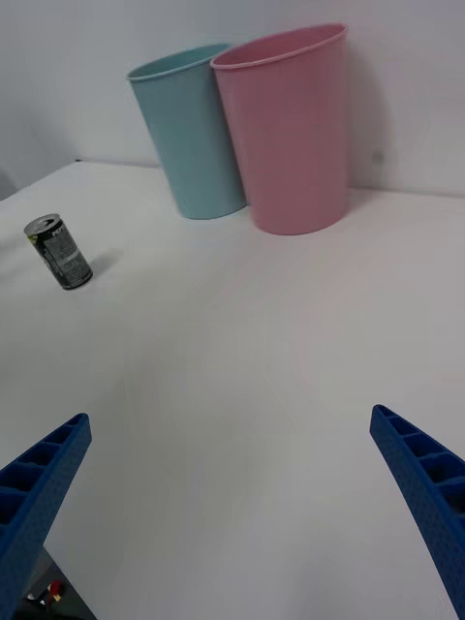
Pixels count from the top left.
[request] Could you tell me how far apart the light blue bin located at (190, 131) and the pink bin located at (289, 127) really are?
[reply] 6.6 inches
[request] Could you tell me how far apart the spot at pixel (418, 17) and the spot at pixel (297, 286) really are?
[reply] 12.6 inches
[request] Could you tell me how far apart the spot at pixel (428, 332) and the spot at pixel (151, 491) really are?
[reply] 11.4 inches
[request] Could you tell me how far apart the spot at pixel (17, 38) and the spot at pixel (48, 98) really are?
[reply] 5.2 inches
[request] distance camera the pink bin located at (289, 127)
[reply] 17.5 inches
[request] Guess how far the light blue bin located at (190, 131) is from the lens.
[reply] 21.5 inches
